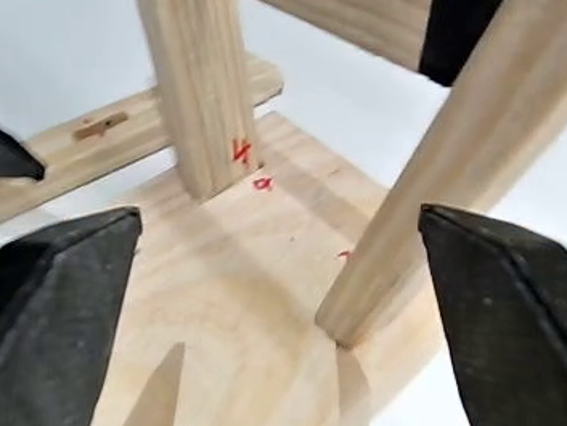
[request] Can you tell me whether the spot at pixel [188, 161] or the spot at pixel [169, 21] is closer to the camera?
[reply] spot at pixel [169, 21]
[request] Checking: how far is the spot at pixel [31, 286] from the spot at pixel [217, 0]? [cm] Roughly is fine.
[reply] 14
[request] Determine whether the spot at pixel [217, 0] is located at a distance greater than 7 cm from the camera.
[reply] yes
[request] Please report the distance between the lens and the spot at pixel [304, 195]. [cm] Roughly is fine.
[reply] 22
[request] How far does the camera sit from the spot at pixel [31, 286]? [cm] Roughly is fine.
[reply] 6
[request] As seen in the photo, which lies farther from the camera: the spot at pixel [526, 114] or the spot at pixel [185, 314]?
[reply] spot at pixel [185, 314]
